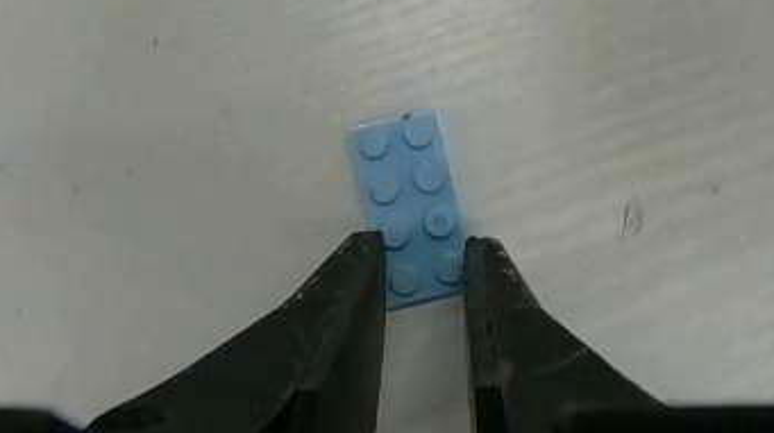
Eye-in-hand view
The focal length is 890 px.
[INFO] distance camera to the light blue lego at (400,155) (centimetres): 16
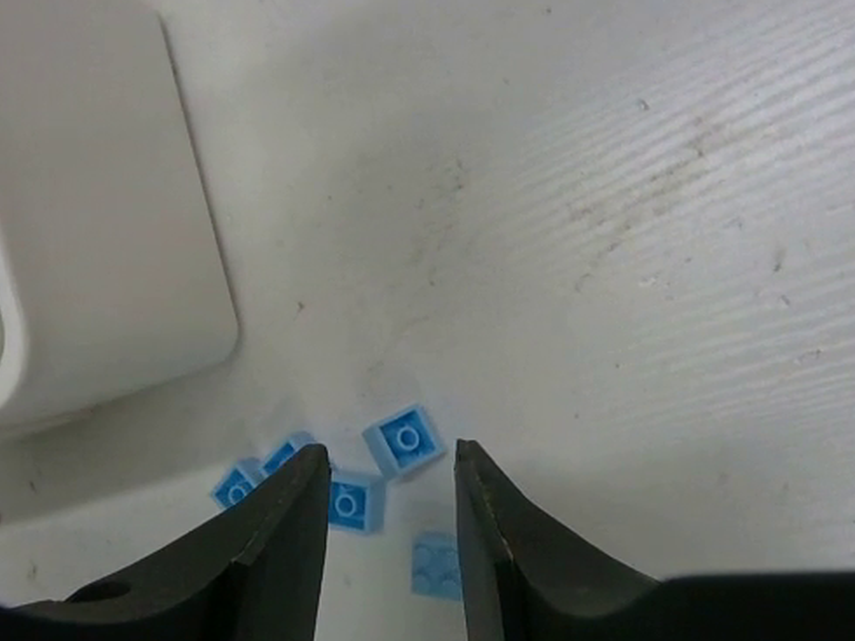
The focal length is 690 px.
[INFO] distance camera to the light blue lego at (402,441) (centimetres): 19
